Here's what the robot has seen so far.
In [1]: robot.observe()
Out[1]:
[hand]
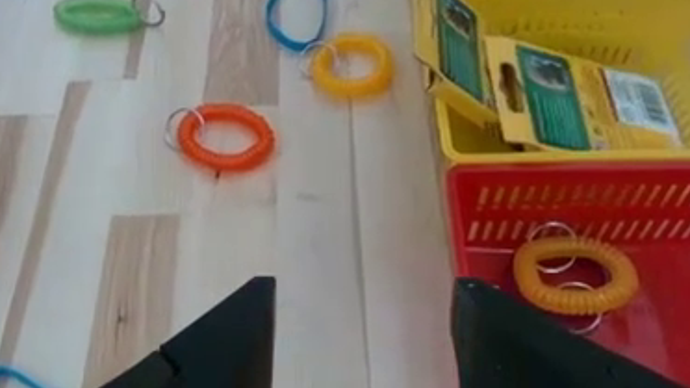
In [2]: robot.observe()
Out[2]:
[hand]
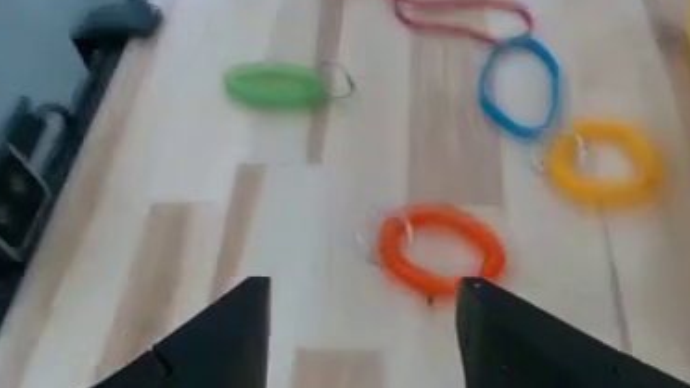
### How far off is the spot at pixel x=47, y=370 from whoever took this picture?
Estimated at 10.1 inches.

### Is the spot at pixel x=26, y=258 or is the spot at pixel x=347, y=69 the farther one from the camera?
the spot at pixel x=347, y=69

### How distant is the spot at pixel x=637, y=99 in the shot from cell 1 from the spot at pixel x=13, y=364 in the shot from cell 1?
Roughly 13.7 inches.

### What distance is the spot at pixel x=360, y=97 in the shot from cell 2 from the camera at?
It's roughly 13.4 inches from the lens.

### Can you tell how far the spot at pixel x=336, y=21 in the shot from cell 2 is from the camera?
The camera is 15.1 inches from the spot at pixel x=336, y=21 in the shot from cell 2.

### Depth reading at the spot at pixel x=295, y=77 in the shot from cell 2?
About 13.8 inches from the camera.

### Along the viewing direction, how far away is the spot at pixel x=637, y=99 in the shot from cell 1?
13.4 inches from the camera.

